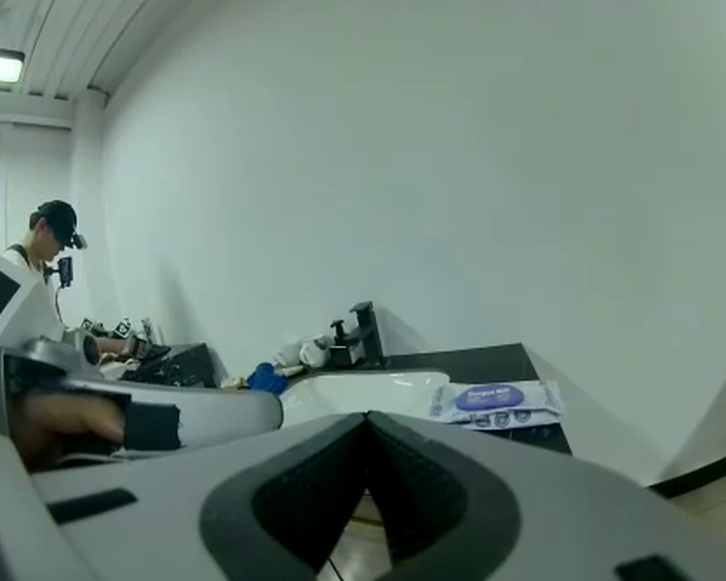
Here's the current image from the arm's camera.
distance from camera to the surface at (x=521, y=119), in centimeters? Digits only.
53.5
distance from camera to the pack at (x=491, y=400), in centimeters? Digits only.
38.0
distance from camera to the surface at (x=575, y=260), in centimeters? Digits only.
55.0
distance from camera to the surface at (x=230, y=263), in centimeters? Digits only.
93.5
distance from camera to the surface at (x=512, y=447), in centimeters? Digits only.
7.0
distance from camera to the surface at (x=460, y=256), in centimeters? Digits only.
65.4
